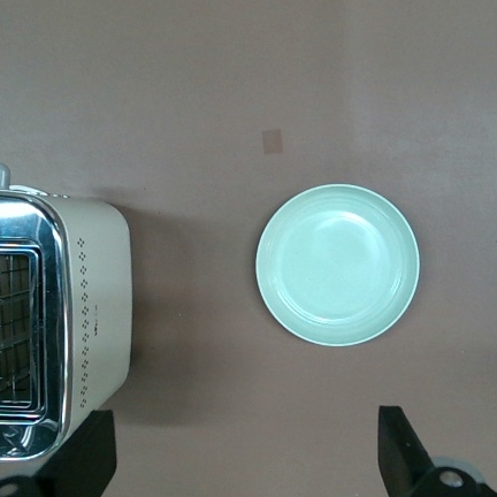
> If you counted objects on each side of the photo's vertical midline, which side's count, right or left, would leave out the toaster at column 45, row 257?
right
> In a list sorted by decreasing x-coordinate, would an object exactly at the image centre come after or before the mint-green plate at column 338, row 255?
after
